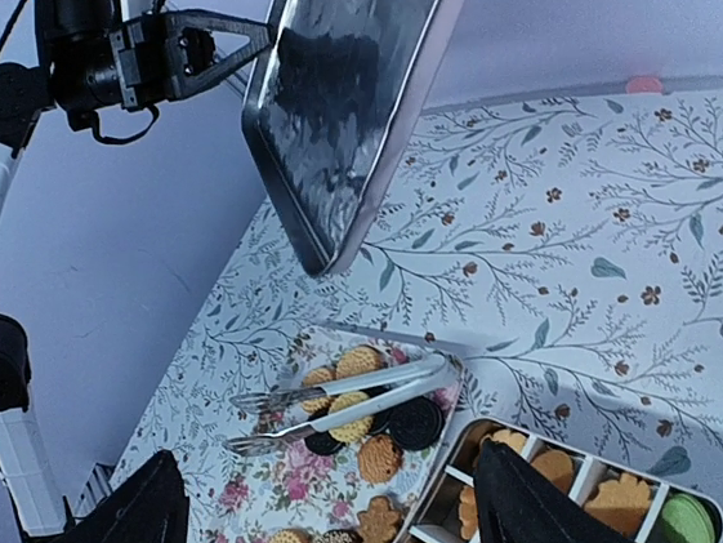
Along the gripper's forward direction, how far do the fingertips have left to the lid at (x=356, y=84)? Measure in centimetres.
The along-axis distance from the fingertips to the lid at (x=356, y=84) works out to 13.9cm.
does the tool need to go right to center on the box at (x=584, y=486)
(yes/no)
yes
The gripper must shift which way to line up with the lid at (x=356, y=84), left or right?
The side of the gripper that the lid at (x=356, y=84) is on is the right.
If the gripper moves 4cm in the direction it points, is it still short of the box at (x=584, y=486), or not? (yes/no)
yes
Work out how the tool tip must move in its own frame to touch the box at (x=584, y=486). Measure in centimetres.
In the gripper's frame, the offset from the fingertips to the box at (x=584, y=486) is 14.8cm to the right, 12.1cm down and 5.6cm forward.
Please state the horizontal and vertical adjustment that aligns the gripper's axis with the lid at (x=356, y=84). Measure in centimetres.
To center the lid at (x=356, y=84) on the tool axis, the gripper moves 1.3cm to the right and 7.3cm up.
